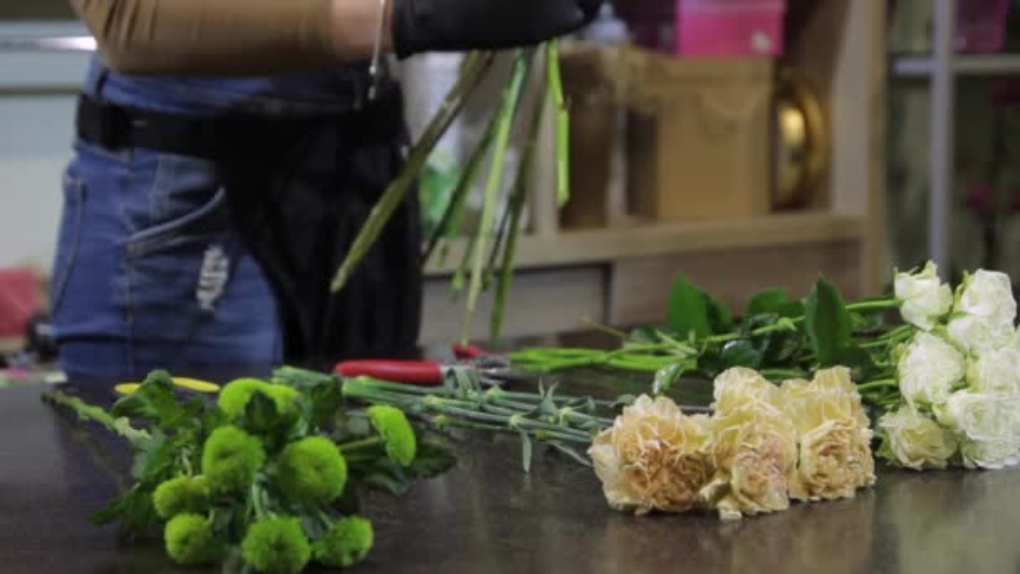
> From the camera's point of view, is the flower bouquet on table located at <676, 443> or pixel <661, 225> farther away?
pixel <661, 225>
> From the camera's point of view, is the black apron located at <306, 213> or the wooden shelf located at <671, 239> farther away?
wooden shelf
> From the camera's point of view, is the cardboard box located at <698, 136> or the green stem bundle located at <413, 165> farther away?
cardboard box
